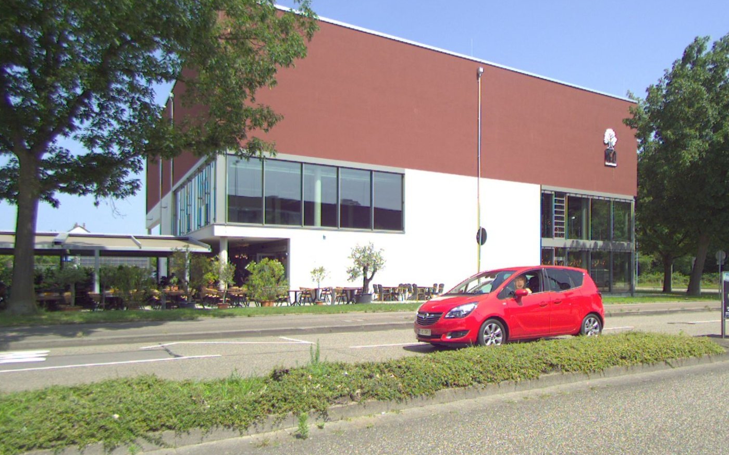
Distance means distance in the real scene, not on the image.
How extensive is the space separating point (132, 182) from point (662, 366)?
16.0m

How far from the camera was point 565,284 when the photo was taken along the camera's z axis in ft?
33.8

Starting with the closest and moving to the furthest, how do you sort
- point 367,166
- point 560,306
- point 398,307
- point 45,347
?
point 560,306, point 45,347, point 398,307, point 367,166

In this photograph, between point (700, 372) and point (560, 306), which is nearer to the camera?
point (700, 372)

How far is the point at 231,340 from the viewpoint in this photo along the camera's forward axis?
1136 cm

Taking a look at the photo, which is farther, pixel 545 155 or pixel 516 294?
pixel 545 155

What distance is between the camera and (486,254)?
31940 mm

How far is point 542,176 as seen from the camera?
1364 inches

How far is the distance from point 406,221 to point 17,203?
1901 cm

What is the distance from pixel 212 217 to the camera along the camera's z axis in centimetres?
2436

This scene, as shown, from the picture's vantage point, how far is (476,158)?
32.1 metres

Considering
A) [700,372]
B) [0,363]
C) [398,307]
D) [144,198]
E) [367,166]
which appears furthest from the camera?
[144,198]

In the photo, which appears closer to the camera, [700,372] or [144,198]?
[700,372]

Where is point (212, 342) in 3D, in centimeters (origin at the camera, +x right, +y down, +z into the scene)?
(-320, 234, 1084)

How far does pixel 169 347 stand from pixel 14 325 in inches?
233

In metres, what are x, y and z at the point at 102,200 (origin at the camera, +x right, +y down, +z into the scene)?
(-8.01, -0.78, 16.11)

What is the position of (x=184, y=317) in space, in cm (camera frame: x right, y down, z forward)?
(-517, 251, 1486)

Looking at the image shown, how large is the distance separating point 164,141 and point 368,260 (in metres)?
10.5

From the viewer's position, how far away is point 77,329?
1186 centimetres

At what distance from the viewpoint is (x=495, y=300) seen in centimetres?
930

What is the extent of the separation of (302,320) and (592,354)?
9.30 m

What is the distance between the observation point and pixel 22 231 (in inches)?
574

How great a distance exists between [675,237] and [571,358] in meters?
46.3
